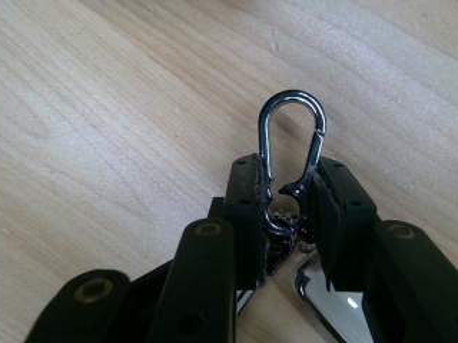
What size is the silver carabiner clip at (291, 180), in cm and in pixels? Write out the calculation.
True size ≈ 4.3 cm
Edge pixels: (291, 90), (291, 233)
Size in the image = 233 − 90 = 143 px
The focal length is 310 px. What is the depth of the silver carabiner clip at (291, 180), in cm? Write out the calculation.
Depth = focal length × true size / size in the image = 310 × 4.3 / 143 = 9.3 cm
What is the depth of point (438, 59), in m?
0.12
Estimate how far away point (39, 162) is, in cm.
11.8
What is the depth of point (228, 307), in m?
0.05
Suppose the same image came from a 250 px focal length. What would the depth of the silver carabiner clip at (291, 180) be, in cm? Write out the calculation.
Depth = focal length × true size / size in the image = 250 × 4.3 / 143 = 7.5 cm
